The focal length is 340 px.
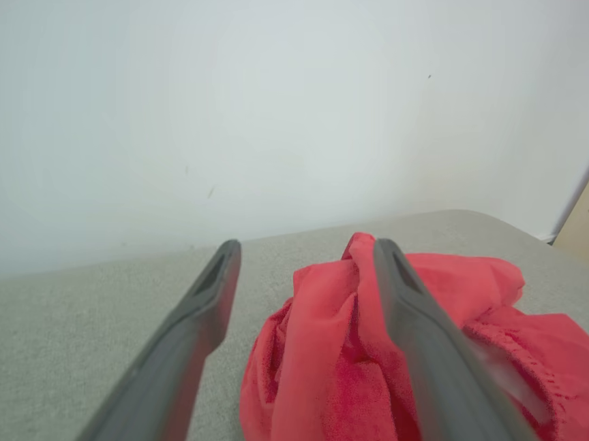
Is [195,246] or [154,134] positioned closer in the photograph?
[154,134]

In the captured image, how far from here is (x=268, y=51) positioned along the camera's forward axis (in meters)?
0.419

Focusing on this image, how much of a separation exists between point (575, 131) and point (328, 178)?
746 mm

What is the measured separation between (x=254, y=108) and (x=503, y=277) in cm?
35.9

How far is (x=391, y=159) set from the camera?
599 millimetres

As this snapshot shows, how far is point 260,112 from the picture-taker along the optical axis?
0.453 meters

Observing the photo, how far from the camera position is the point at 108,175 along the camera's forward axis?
40.5cm

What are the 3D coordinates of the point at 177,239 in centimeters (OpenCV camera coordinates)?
(-17.0, 2.9, 48.5)

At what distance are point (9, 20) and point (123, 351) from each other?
32.9cm

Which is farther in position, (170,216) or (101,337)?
(170,216)

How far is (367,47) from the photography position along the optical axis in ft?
1.568

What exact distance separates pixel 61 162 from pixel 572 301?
61.1cm

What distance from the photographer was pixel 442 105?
595 millimetres

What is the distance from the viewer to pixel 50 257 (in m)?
0.418

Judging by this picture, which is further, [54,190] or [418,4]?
[418,4]

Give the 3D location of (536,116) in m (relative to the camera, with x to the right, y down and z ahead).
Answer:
(0.564, -0.242, 0.741)

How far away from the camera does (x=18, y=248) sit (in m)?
0.397
